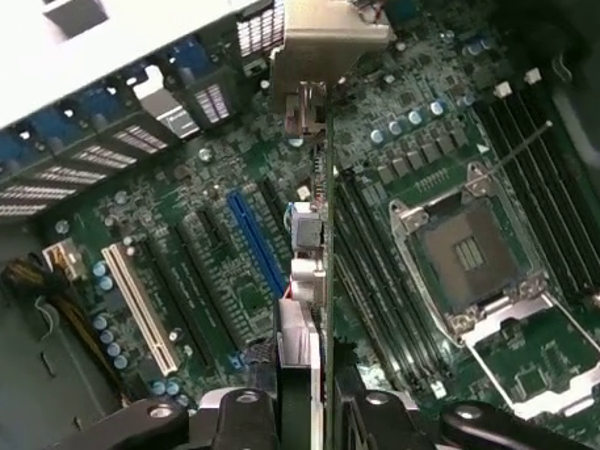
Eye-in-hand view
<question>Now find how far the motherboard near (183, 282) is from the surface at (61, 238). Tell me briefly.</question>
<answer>Around 8 centimetres.</answer>
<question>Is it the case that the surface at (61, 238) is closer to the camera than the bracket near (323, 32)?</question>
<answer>nope</answer>
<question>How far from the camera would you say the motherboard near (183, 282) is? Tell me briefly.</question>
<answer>32 centimetres, roughly.</answer>
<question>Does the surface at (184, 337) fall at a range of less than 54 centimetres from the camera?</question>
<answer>yep</answer>
